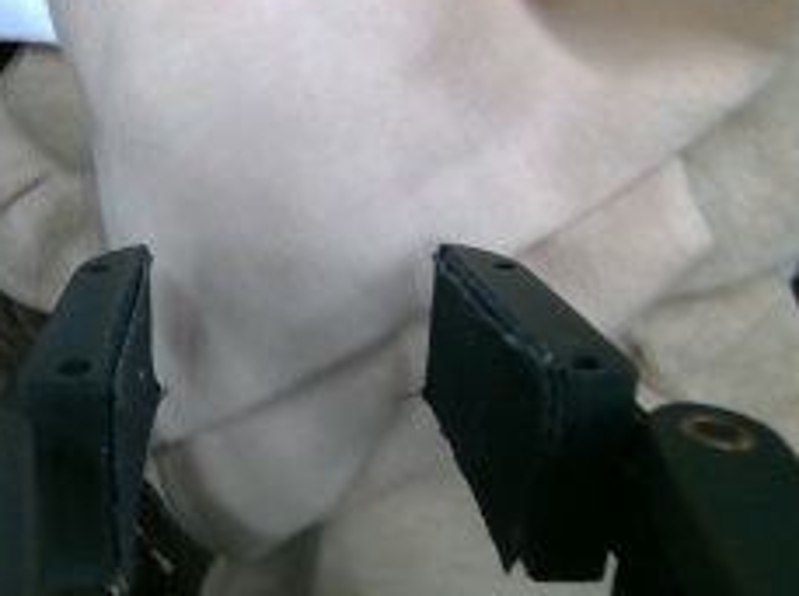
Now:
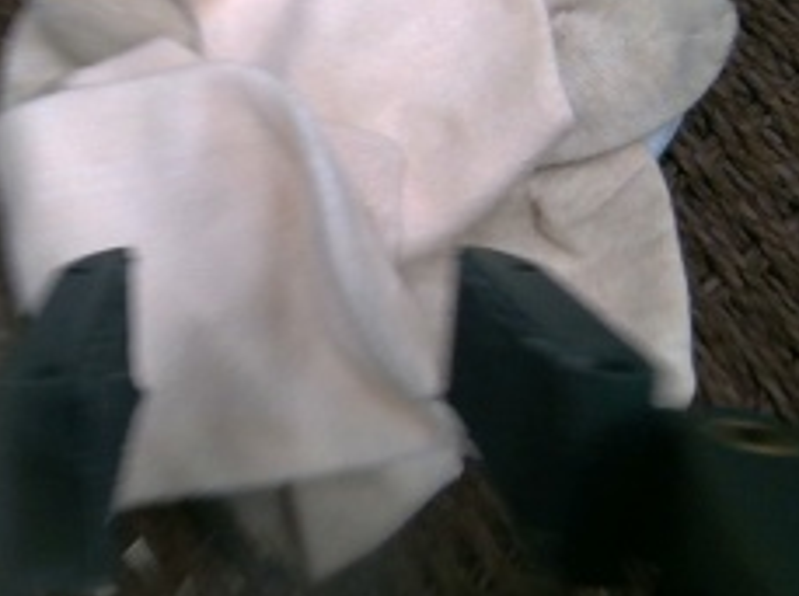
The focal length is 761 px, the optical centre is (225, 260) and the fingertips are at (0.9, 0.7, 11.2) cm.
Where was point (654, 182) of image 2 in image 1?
[791, 321]
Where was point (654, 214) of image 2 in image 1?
[792, 363]
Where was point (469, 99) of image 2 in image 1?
[577, 224]
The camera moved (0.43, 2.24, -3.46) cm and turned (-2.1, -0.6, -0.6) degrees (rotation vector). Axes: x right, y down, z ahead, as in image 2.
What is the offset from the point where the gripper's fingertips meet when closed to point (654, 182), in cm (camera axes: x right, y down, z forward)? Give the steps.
In image 1: (791, 321)
Lens distortion: small
Without the rotation = (791, 321) rotated by (2.1, 0.6, 0.6) degrees = (802, 299)
Parallax in x = 802 - 654 = 148 px
Pixels from centre = 802 - 225 = 577 px
Depth = (focal length * move right - pixels from centre * move ahead) / parallax = (761 * 0.43 - 577 * (-3.46)) / 148 = (327.23 - (-1996.42)) / 148 = 2323.65 / 148 = 15.7 cm
Right of the camera = (x - centre x) * depth / focal length = (654 - 225) * 15.7 / 761 = 8.9 cm
Down from the camera = (y - centre y) * depth / focal length = (182 - 260) * 15.7 / 761 = -1.6 cm
From the fingertips = (right, down, depth) - fingertips = (8.9, -1.6, 15.7) - (0.9, 0.7, 11.2) = (8.0, -2.3, 4.5) cm
If I closed now, would that point be between the fingertips? no
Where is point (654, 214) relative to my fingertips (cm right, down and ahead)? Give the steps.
In image 1: (792, 363)
Lens distortion: small
Without the rotation = (792, 363) rotated by (2.1, 0.6, 0.6) degrees = (801, 341)
Parallax in x = 801 - 654 = 147 px
Pixels from centre = 801 - 225 = 576 px
Depth = (focal length * move right - pixels from centre * move ahead) / parallax = (761 * 0.43 - 576 * (-3.46)) / 147 = (327.23 - (-1992.96)) / 147 = 2320.19 / 147 = 15.8 cm
Right of the camera = (x - centre x) * depth / focal length = (654 - 225) * 15.8 / 761 = 8.9 cm
Down from the camera = (y - centre y) * depth / focal length = (214 - 260) * 15.8 / 761 = -1.0 cm
From the fingertips = (right, down, depth) - fingertips = (8.9, -1.0, 15.8) - (0.9, 0.7, 11.2) = (8.0, -1.7, 4.6) cm
If I closed now, would that point be between the fingertips? no
